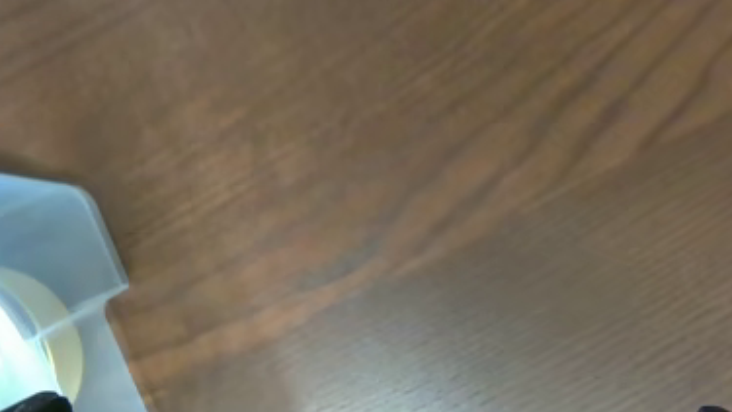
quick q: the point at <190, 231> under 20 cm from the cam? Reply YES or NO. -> NO
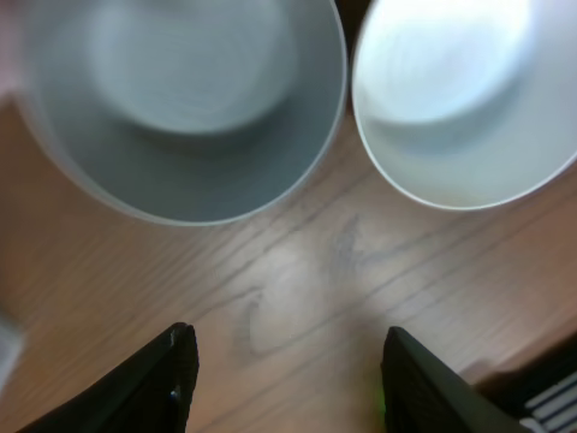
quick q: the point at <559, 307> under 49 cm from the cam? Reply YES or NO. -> YES
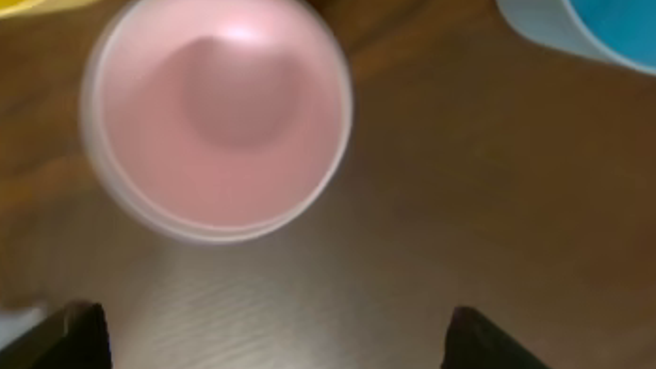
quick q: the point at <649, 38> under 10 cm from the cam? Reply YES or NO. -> NO
